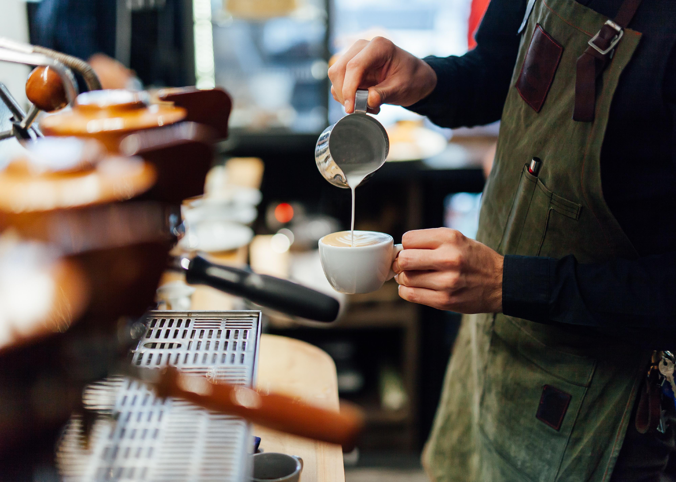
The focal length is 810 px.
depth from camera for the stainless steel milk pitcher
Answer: 90.8 cm
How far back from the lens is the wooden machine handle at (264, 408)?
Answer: 52.8 cm
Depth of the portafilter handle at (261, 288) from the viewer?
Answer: 68.4 cm
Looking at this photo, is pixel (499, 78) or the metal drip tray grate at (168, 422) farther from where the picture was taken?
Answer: pixel (499, 78)
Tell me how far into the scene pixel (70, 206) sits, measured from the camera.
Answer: 51.2 cm
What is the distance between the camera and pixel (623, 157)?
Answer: 82.8 cm
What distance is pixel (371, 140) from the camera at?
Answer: 90.3 cm
